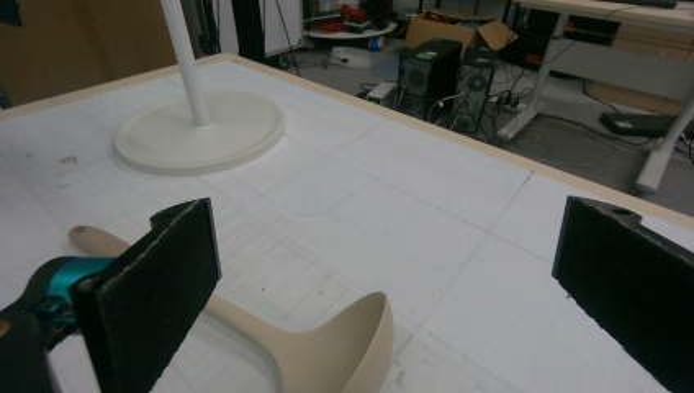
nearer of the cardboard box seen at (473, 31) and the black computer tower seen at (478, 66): The black computer tower
